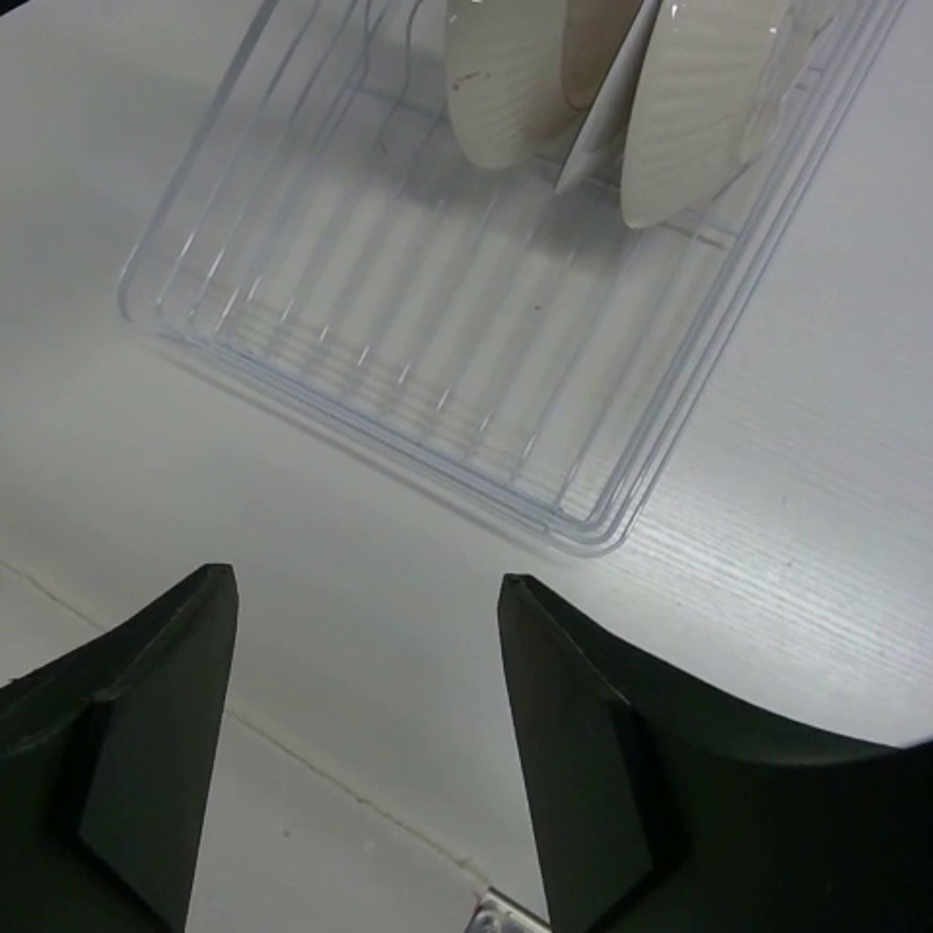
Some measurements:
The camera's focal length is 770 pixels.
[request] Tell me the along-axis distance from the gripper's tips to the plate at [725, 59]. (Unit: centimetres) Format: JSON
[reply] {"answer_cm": 24.1}
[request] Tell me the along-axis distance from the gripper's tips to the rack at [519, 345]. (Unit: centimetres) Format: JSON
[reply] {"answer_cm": 29.8}
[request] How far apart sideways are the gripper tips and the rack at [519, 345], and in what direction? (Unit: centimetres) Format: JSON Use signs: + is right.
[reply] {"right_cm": 9.7}
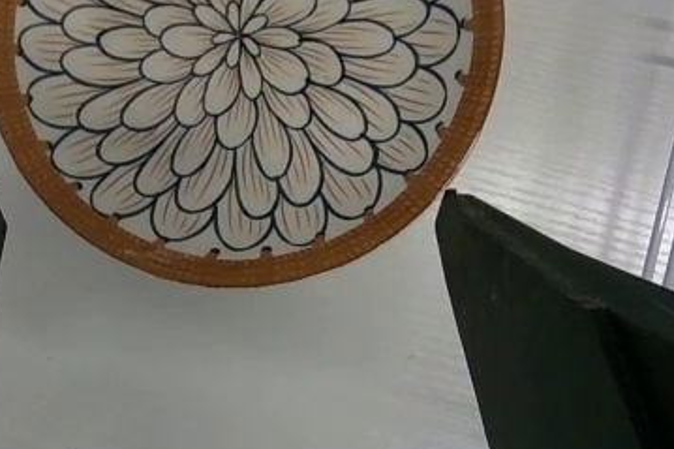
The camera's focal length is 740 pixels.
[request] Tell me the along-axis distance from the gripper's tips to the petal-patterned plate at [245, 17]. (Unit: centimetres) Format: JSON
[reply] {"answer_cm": 15.1}
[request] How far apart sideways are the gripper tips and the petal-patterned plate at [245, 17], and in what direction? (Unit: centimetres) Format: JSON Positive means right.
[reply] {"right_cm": 0.6}
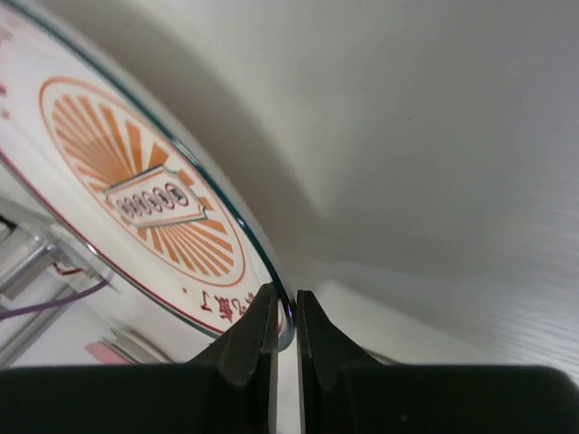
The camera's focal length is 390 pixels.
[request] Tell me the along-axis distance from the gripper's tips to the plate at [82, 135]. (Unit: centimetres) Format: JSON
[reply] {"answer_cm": 6.2}
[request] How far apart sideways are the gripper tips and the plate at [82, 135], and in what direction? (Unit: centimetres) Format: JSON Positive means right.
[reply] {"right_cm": -8.7}
